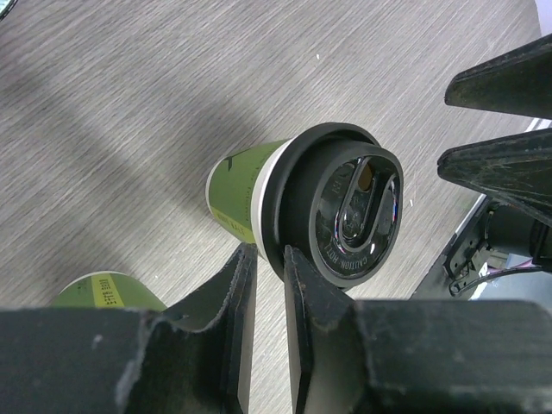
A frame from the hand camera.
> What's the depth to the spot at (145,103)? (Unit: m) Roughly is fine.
Approximately 0.22 m.
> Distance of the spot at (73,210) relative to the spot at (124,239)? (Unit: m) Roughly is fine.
Approximately 0.04 m.
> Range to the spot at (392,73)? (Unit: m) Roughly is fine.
Approximately 0.34 m.
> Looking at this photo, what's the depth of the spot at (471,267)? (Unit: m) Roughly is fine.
Approximately 0.45 m.
